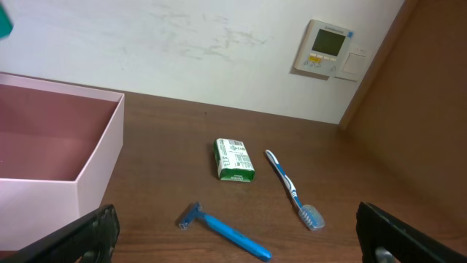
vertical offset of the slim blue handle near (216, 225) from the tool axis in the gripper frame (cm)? down 15.3 centimetres
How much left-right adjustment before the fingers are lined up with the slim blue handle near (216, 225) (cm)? left 1.9 centimetres
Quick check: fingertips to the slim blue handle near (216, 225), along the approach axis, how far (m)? about 0.142 metres
